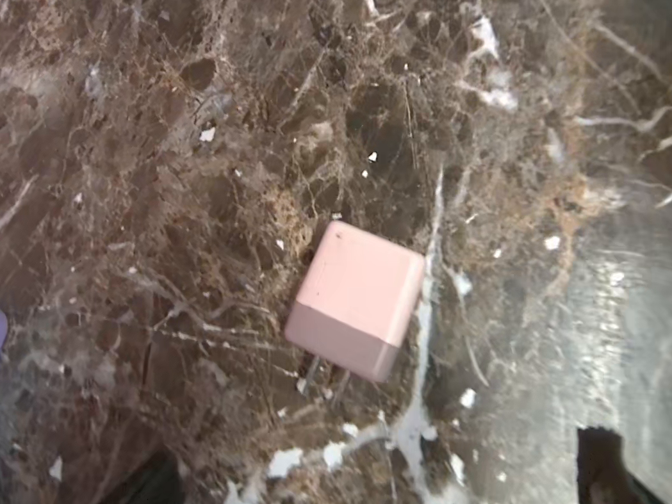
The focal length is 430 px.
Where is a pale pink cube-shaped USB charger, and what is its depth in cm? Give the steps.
Pixel: (356, 300)
Endpoints: (304, 279), (408, 322)
Apparent span = sqrt((408 - 304)^2 + (322 - 279)^2) = 113 px
Actual span ≈ 4.1 cm
Depth = focal length * actual span / apparent span = 430 * 4.1 / 113 = 15.6 cm
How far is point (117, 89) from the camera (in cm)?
21.4
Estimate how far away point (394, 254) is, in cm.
15.7
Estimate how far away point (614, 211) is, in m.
0.18
